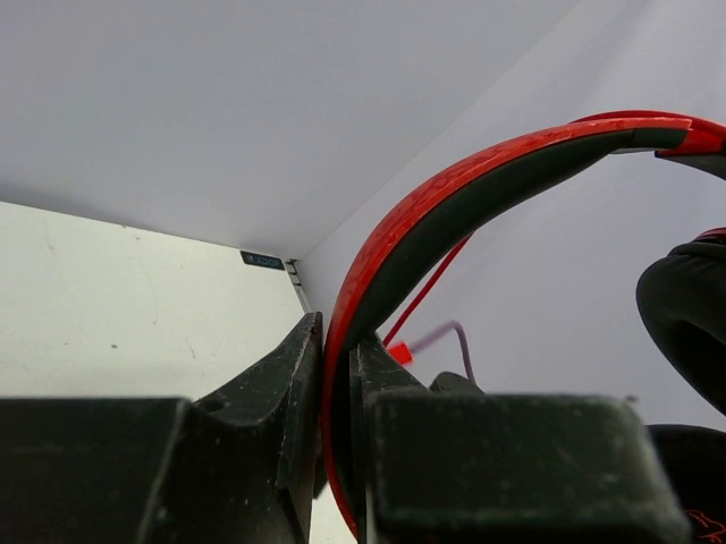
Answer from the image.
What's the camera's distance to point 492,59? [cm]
73.1 cm.

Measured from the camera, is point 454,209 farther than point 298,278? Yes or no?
No.

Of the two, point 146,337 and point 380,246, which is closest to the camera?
Point 380,246.

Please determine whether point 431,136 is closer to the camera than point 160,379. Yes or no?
No.

